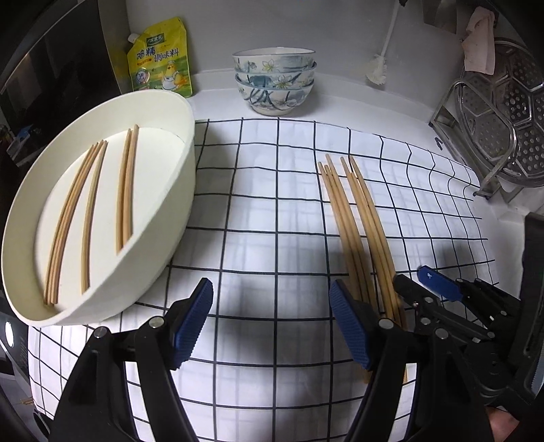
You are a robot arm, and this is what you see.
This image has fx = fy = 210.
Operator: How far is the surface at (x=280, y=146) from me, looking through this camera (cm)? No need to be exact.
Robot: ~24 centimetres
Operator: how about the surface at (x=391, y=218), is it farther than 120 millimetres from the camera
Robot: yep
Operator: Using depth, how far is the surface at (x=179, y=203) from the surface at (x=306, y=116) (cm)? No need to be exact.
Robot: ~26 centimetres
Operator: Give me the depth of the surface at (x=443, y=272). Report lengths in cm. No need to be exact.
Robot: ~18 centimetres
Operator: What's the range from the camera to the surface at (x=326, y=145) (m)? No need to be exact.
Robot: ~0.25 metres
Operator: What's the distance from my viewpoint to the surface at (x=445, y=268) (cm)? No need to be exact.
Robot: ~18 centimetres
